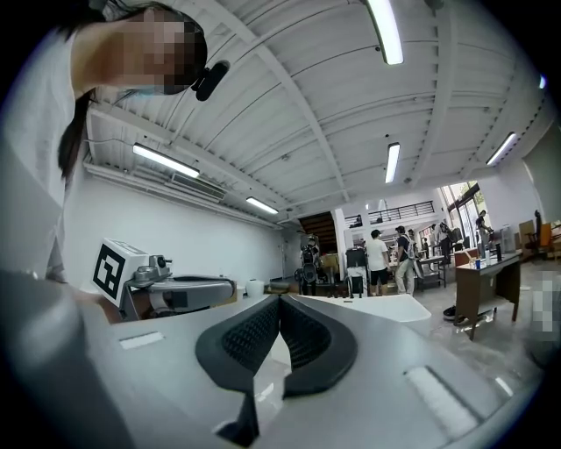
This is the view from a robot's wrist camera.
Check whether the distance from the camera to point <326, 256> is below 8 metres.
Yes

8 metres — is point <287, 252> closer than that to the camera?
Yes

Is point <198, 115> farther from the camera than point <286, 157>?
No

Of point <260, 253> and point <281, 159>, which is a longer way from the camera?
point <260, 253>

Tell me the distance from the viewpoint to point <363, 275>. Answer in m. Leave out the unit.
2.71

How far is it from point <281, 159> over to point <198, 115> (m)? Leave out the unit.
1.46

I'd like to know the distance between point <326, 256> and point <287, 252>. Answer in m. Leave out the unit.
2.15

